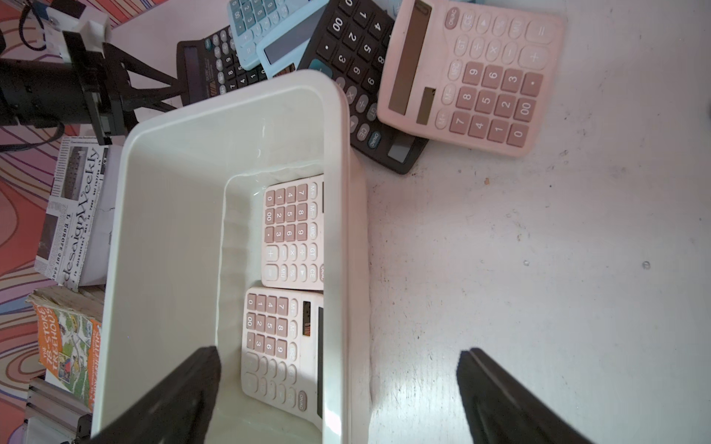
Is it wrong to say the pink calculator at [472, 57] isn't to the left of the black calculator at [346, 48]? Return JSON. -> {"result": "no"}
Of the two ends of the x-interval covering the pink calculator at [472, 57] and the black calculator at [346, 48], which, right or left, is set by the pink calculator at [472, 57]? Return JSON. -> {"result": "right"}
